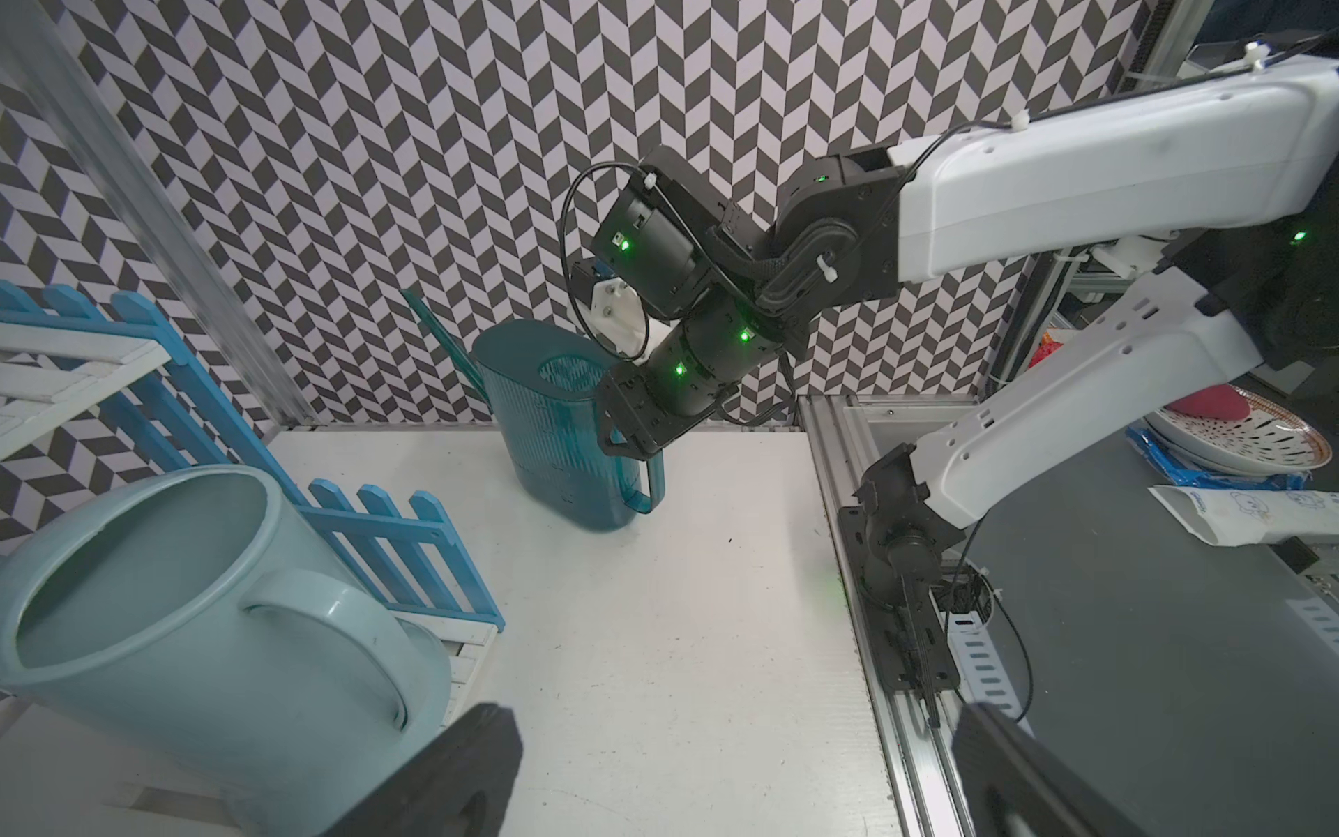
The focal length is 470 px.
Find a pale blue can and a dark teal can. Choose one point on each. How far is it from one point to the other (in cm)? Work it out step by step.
Pale blue can: at (182, 614), depth ≈ 19.6 cm
Dark teal can: at (557, 427), depth ≈ 42.7 cm
Gap across the image ≈ 11.9 cm
Depth gap = 42.7 − 19.6 = 23.1 cm
Distance = √(gap across the image² + depth gap²) = √(11.9² + 23.1²) = 26.0 cm
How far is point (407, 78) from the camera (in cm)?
44.4
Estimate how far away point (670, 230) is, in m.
0.26
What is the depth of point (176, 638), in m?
0.20
